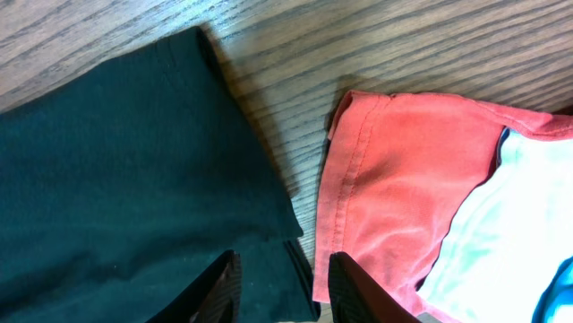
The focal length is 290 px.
> Right or left: which way to slide the gripper toward the black garment at (x=141, y=188)?
Left.
> In this picture, how far from the camera is the black garment at (x=141, y=188)? A rough figure will do. Don't use digits.
One hundred sixty millimetres.
